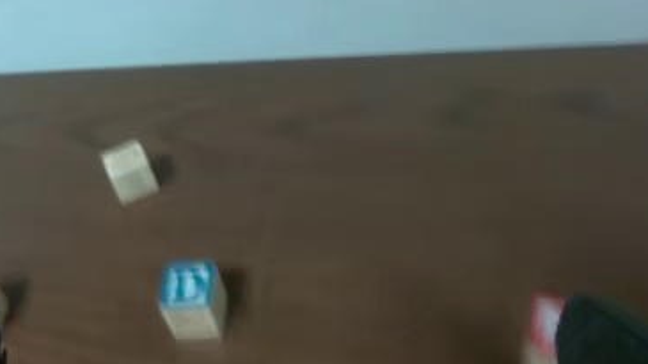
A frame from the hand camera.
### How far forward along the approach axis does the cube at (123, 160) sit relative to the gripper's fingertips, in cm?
30.8 cm or so.

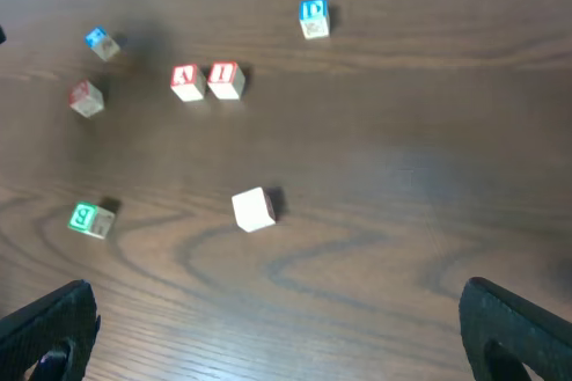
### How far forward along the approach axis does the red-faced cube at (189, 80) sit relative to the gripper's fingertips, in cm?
37.0 cm or so.

